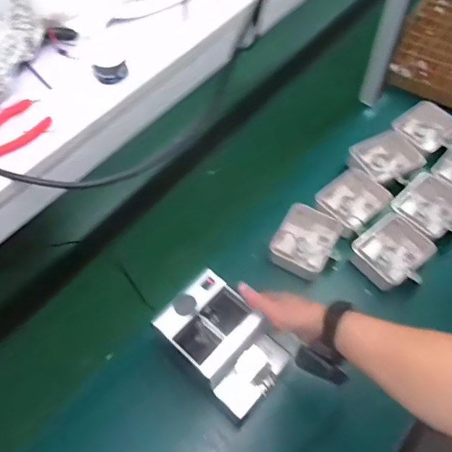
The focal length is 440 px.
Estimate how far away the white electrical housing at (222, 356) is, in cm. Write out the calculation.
Endpoints: (179, 293), (266, 396)
Real size ≈ 20.5 cm
Size in pixels = √((266 - 179)² + (396 - 293)²) = 135 px
Distance = focal length · real size / size in pixels = 440 · 20.5 / 135 = 66.8 cm
